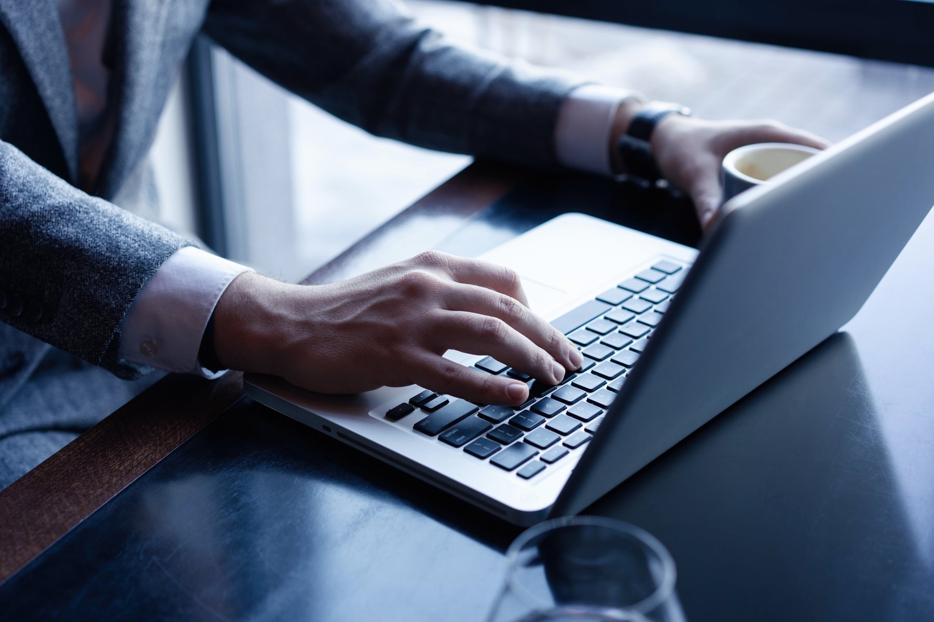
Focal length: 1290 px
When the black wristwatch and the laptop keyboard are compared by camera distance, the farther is the black wristwatch.
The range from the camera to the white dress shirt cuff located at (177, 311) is 870 millimeters.
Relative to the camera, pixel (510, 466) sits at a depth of 744 millimeters.
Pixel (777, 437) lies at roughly 799 millimeters from the camera.
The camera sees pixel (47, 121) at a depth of 1129 millimeters.
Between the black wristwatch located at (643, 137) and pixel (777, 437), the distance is 418 millimeters.
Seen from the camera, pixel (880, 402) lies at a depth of 835 millimeters.
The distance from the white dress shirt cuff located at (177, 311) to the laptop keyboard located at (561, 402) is 270 millimeters.
